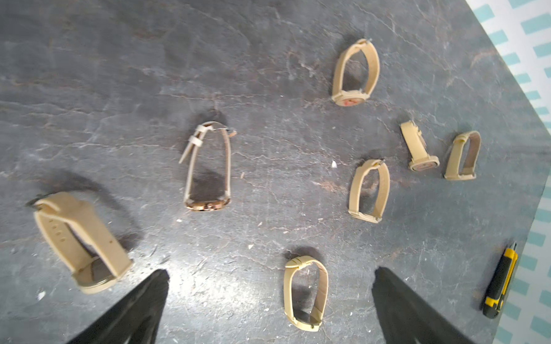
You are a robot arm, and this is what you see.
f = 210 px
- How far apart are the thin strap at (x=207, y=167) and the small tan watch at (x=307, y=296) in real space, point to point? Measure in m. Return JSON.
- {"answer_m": 0.206}
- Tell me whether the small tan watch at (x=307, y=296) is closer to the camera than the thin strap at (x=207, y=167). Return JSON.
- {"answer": false}
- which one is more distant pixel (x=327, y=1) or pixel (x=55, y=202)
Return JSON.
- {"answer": "pixel (x=327, y=1)"}
